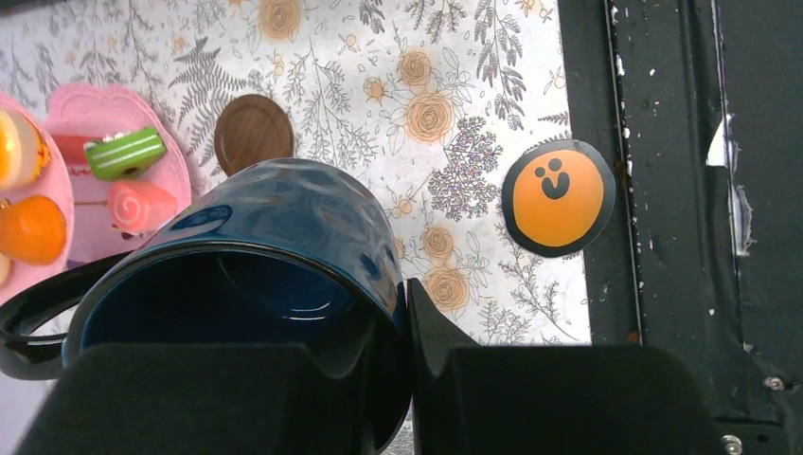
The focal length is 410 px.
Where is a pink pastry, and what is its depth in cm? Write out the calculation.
Position in the image: (143, 204)
Opposite edges: (108, 206), (176, 206)
Span in the image = 176 - 108 = 68 px
Actual span ≈ 6.7 cm
Depth = focal length · actual span / span in the image = 410 · 6.7 / 68 = 40.4 cm
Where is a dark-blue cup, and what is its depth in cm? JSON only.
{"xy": [291, 236], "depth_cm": 9.8}
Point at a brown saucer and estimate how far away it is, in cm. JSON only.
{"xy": [252, 130], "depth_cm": 39.0}
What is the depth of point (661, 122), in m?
0.286
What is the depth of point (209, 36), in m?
0.397
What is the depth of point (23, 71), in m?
0.490
